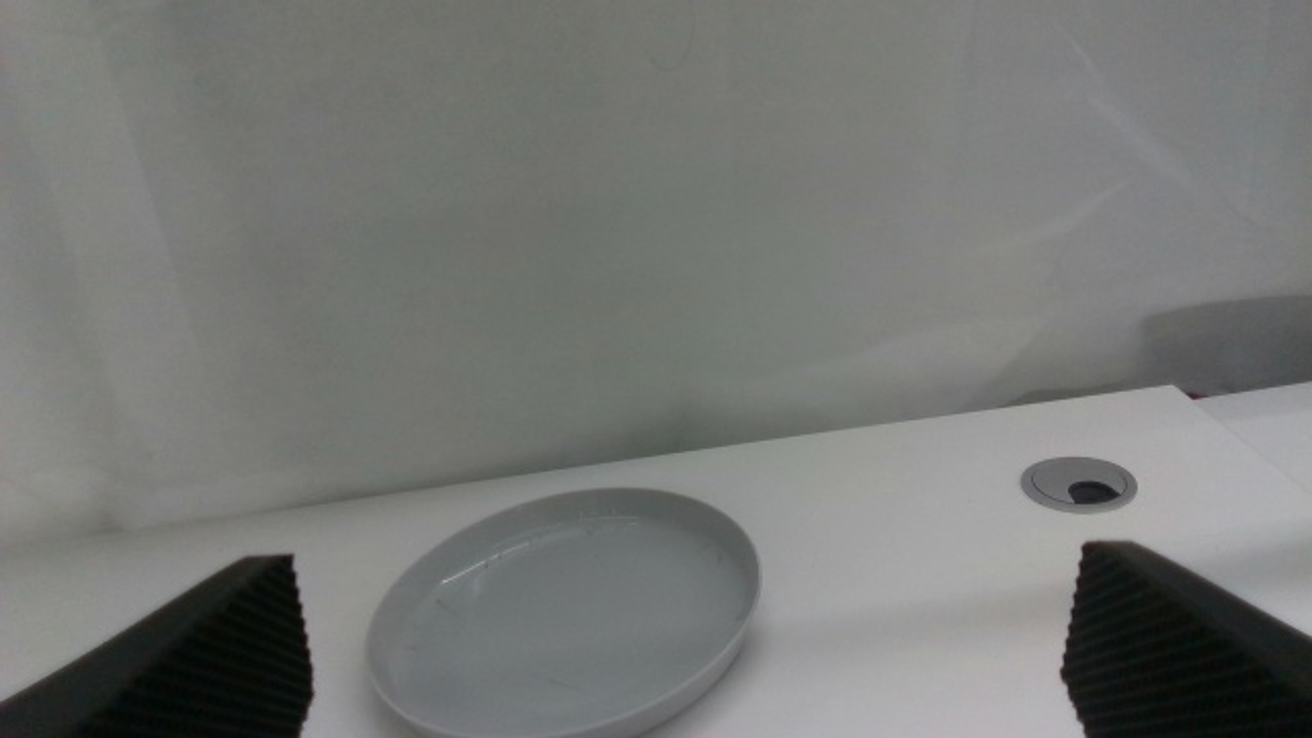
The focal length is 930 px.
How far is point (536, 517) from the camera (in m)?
0.526
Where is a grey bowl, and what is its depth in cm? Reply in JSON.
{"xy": [558, 628], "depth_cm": 44.1}
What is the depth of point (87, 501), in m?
0.614
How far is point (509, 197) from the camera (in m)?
0.553
